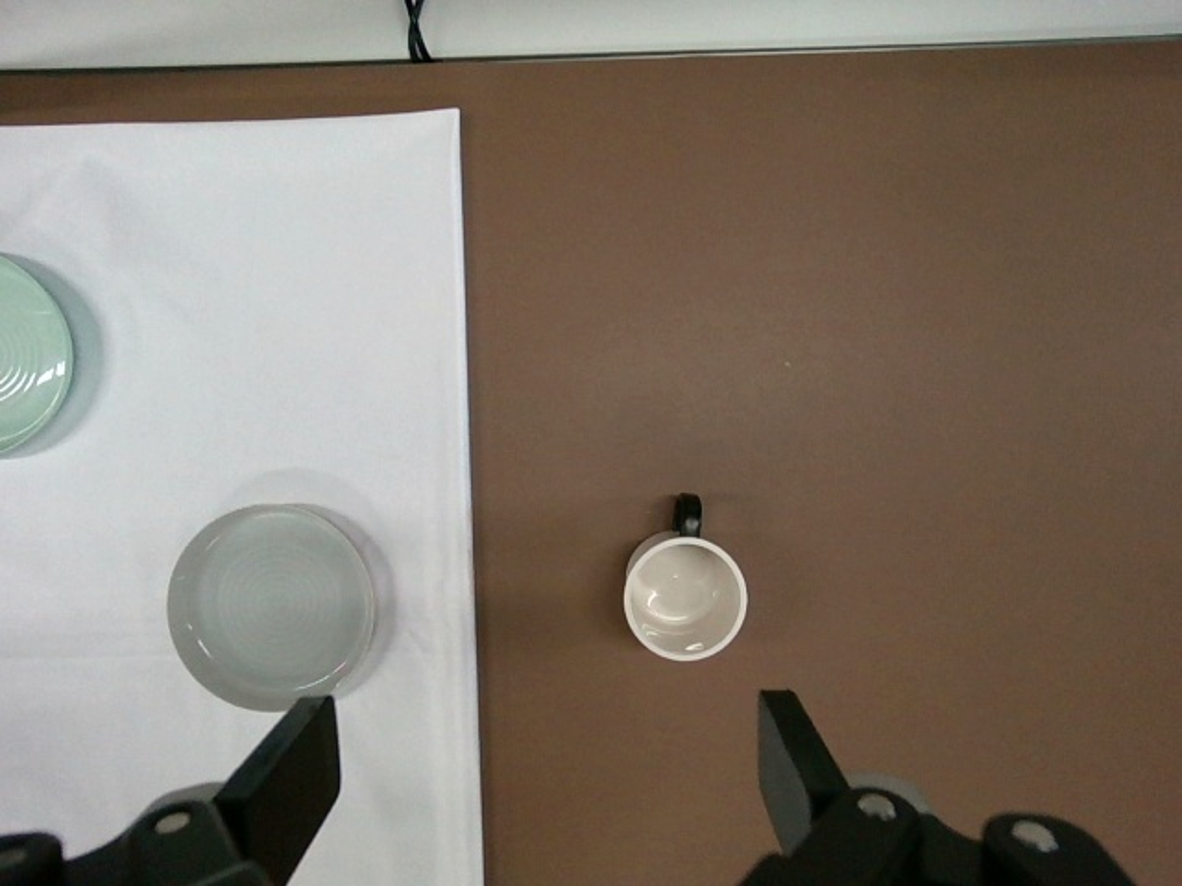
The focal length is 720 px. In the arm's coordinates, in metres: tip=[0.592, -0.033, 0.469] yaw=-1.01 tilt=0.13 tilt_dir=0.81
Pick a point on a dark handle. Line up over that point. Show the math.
Dark handle: pixel (687, 512)
Spot straight below the gripper: (596, 515)
Gap right in the picture ≈ 0.078 m
Gap up in the picture ≈ 0.005 m
Picture right, in the arm's axes = (cos(yaw), sin(yaw)) = (cos(-1.01), sin(-1.01)) = (0.532, -0.847)
Picture up, in the arm's axes = (-sin(yaw), cos(yaw)) = (0.847, 0.532)
Move = gap right * picture right + gap up * picture up = 0.078 * (0.532, -0.847) + 0.005 * (0.847, 0.532) = (0.046, -0.063) m
New position = tip + move = (0.592, -0.033) + (0.046, -0.063) = (0.638, -0.096) m
Length of the move = sqrt(0.046^2 + (-0.063)^2) = 0.078 m
Lined up before the move (within 0.02 m)? 0.078 >= 0.02, so no
